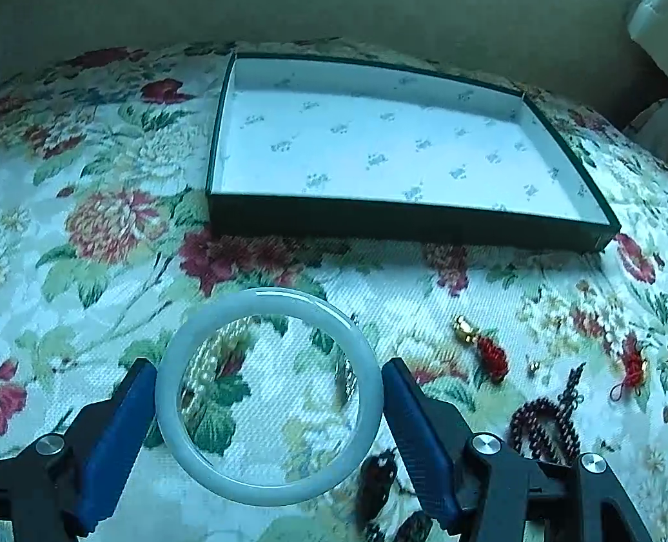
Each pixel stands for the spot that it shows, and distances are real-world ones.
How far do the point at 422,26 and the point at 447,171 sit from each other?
377 millimetres

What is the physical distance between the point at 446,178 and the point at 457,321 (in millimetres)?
137

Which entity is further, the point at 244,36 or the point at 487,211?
the point at 244,36

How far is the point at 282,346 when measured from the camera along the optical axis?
8.03 inches

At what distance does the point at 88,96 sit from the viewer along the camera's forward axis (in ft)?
1.161

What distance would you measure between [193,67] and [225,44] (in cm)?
8.7

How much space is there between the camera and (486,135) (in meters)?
0.376

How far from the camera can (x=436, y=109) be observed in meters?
0.387

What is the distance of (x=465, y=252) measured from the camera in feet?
0.886

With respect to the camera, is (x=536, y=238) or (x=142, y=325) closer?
(x=142, y=325)

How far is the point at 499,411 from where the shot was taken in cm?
20.2

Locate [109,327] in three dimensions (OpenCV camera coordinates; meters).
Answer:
(-0.120, 0.031, 0.189)

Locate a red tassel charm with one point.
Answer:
(490, 350)

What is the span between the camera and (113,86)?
372 millimetres

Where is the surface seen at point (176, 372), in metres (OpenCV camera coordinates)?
(-0.047, 0.031, 0.111)

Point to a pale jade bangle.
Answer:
[271,485]

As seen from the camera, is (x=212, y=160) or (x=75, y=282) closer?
(x=75, y=282)

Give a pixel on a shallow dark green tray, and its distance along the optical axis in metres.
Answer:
[406, 227], 0.252 metres

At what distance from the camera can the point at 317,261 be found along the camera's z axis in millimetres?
241

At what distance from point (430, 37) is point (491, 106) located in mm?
242
